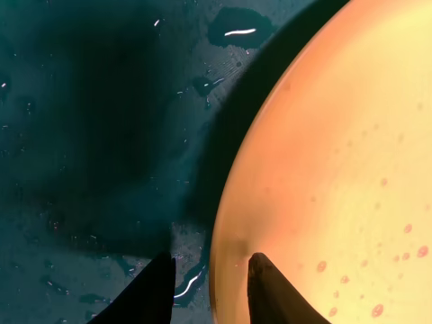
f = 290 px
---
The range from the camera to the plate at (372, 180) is one hundred four millimetres.
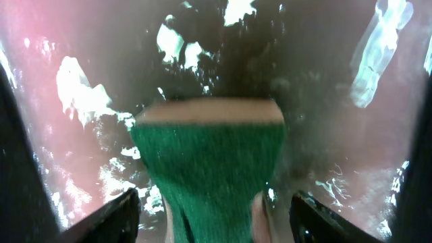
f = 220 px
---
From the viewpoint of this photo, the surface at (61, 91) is ninety-six millimetres away.
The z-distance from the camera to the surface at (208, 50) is eighty-nine millimetres.
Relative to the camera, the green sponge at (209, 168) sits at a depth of eighty-one millimetres.
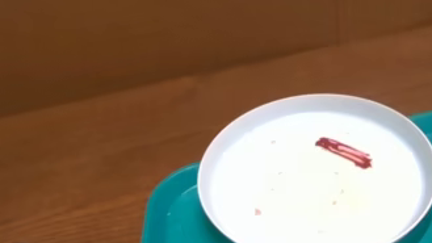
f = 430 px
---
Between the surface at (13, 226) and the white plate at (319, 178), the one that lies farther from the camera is the surface at (13, 226).
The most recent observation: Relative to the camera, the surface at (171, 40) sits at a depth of six hundred twelve millimetres.
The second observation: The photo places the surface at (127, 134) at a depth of one hundred two millimetres.
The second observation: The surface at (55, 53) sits ninety-one millimetres from the camera.
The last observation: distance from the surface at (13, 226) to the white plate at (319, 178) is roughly two hundred eighty-five millimetres
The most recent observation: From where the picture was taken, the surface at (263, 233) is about three hundred seventeen millimetres away.
